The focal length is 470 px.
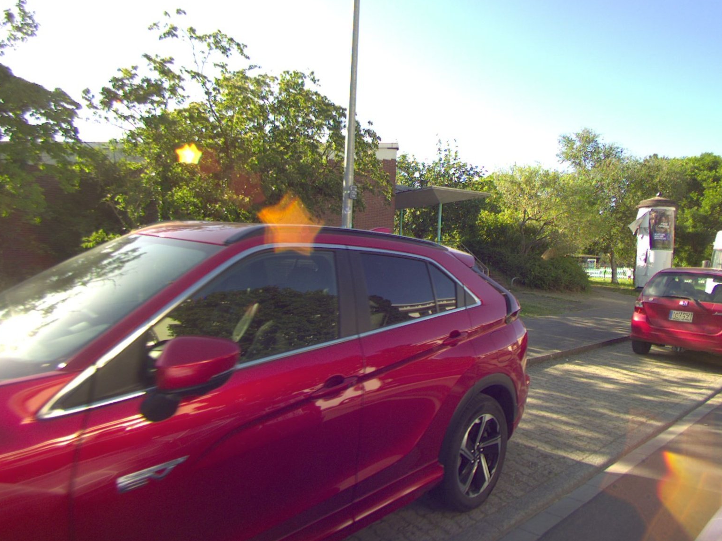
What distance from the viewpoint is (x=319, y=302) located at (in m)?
3.72

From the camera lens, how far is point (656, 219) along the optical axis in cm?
2049

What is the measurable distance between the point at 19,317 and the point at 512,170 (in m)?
18.8

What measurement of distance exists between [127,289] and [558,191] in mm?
18297

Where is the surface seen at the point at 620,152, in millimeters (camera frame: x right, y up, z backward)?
(15849, 6948, -28351)

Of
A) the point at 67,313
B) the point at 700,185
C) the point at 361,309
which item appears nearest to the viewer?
the point at 67,313

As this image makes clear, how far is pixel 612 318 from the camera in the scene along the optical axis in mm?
10559

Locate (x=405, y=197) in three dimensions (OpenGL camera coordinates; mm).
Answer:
(2067, 3270, -21702)

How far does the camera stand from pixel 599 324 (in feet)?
32.9

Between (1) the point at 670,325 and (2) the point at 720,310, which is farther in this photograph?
(1) the point at 670,325

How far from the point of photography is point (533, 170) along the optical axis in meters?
18.1

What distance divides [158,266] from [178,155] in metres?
9.91

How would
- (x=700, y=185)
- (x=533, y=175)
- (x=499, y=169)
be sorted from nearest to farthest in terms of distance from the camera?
(x=533, y=175) → (x=499, y=169) → (x=700, y=185)

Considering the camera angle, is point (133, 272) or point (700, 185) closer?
point (133, 272)

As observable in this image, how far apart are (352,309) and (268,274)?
156 cm

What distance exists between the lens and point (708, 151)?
104ft

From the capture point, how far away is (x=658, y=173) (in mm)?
24889

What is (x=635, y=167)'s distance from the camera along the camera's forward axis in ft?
83.1

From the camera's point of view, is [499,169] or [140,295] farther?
[499,169]

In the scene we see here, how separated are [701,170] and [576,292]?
19369 millimetres

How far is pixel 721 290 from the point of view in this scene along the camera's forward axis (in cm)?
734

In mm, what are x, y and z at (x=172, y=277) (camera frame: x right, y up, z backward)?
(-692, -25, -1720)

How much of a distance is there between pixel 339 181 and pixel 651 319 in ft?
24.2
